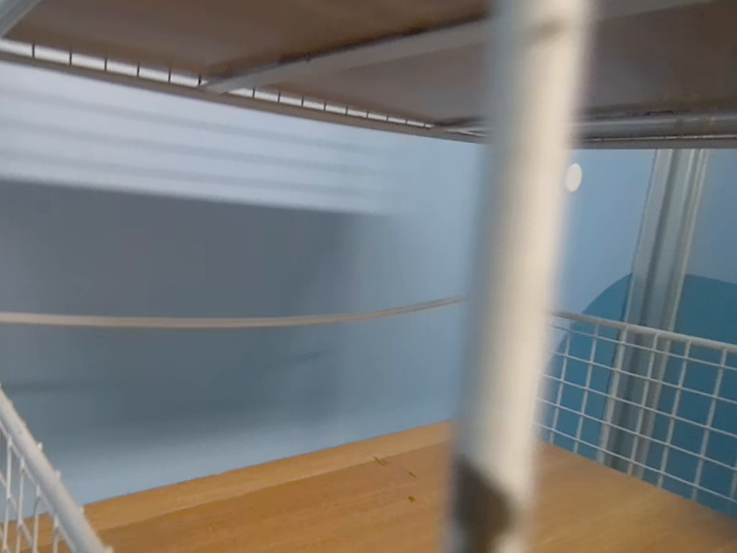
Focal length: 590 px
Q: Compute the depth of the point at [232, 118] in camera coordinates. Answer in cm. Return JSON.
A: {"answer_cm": 33.8}
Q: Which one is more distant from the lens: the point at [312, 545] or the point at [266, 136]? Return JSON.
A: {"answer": "point at [266, 136]"}
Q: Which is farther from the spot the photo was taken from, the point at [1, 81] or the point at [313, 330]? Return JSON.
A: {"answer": "point at [313, 330]"}
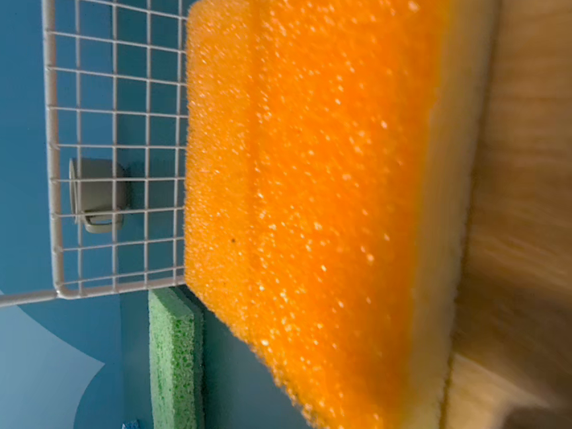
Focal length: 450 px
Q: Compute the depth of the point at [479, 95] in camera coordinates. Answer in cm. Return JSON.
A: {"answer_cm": 8.6}
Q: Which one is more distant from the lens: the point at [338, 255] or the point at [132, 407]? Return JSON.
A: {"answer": "point at [132, 407]"}
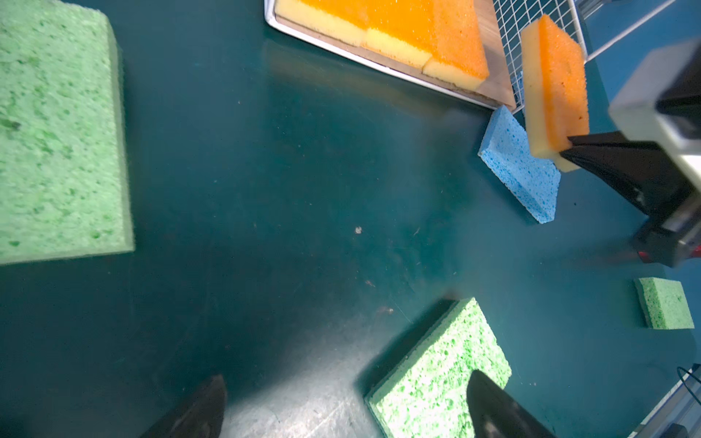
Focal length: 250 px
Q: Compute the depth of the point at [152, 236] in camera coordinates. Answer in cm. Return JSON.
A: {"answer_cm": 13.2}
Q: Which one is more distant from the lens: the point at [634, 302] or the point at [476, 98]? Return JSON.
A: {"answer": "point at [634, 302]"}
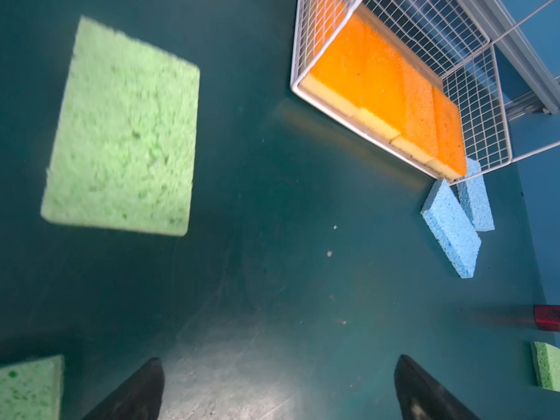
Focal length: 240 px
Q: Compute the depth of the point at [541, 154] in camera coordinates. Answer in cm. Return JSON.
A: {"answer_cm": 56.8}
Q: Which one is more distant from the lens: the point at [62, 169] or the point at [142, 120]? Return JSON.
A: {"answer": "point at [142, 120]"}
